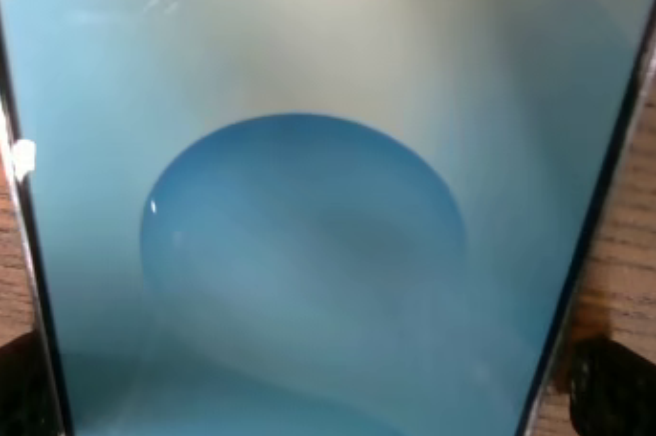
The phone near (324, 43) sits 5.4 centimeters from the gripper's fingertips.
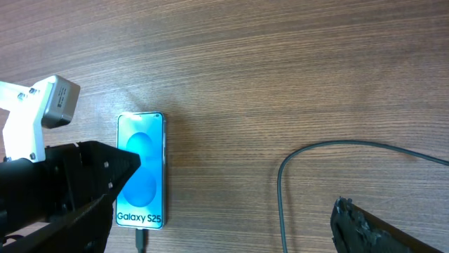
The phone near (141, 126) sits 23.0 centimeters from the gripper's fingertips.
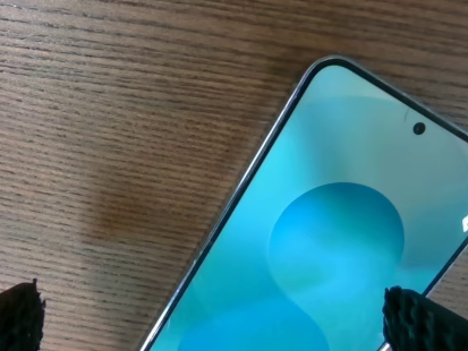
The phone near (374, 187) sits 6.0 centimeters from the gripper's fingertips.
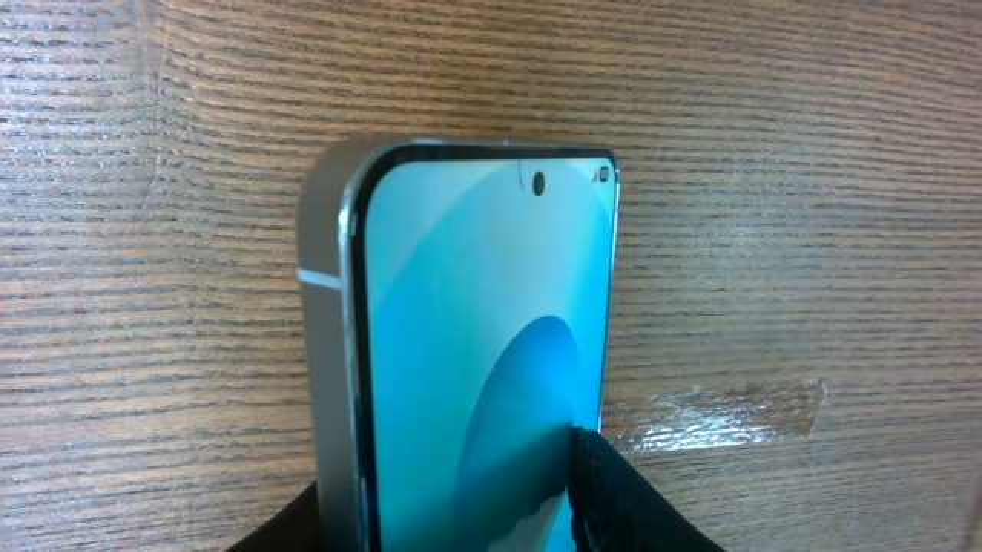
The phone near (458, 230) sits 5.3 centimeters from the gripper's fingertips.
